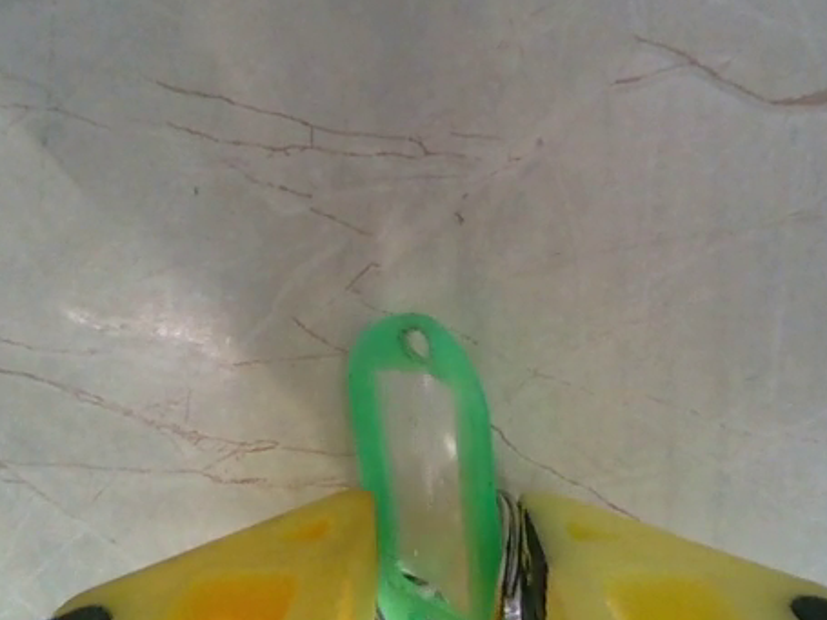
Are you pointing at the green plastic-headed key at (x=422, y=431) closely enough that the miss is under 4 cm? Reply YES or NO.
YES
